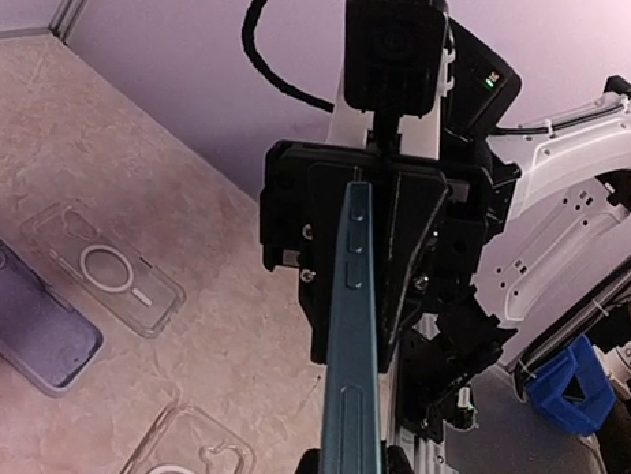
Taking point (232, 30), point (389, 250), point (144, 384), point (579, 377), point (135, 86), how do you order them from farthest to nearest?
point (579, 377) > point (135, 86) > point (232, 30) > point (144, 384) > point (389, 250)

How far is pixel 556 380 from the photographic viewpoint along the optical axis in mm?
751

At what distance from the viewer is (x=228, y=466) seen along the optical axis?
0.345m

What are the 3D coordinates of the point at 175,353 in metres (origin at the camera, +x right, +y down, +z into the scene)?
(-0.122, 0.100, 0.399)

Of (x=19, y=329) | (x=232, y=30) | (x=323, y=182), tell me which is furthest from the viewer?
(x=232, y=30)

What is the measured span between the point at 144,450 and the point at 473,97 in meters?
0.320

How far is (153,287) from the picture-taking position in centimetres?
43.8

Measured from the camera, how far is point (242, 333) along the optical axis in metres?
0.473

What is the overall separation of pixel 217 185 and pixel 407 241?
0.529m

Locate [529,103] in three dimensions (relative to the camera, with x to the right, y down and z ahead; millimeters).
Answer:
(312, -196, 641)

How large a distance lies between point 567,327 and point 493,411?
218mm

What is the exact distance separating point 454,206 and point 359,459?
0.161 m

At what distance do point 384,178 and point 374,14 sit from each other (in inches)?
2.54

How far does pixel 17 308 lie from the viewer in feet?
1.034

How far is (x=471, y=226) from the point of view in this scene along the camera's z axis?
0.203m

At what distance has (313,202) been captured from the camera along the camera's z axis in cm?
18.1

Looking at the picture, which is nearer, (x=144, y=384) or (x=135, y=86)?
(x=144, y=384)

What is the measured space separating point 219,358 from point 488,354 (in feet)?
1.013

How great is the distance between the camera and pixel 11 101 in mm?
475

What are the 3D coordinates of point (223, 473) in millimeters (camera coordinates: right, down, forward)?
(-72, 181, 336)

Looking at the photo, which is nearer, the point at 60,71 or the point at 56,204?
the point at 56,204

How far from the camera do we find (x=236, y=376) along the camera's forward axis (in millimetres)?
427

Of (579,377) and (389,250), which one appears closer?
(389,250)
